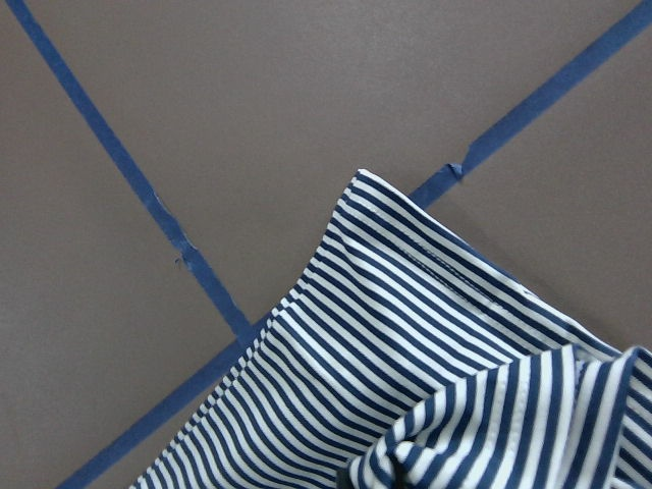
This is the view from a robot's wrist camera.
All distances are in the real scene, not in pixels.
The spot at pixel (405,92) and the spot at pixel (413,367) are 12.6 cm apart.
The camera is separated from the spot at pixel (413,367) by 19.6 cm.
The spot at pixel (45,429) has a depth from the camera of 25.3 cm.
Measured from the camera, the spot at pixel (405,92) is 22.3 cm away.
With the spot at pixel (513,436) set to zero depth, the spot at pixel (356,105) sits at 5.1 cm.
The spot at pixel (318,317) lies at roughly 21.5 cm from the camera.
In this image, the depth of the spot at pixel (637,123) is roughly 19.7 cm.
distance from the spot at pixel (45,429) to the spot at pixel (513,436) is roughly 23.6 cm
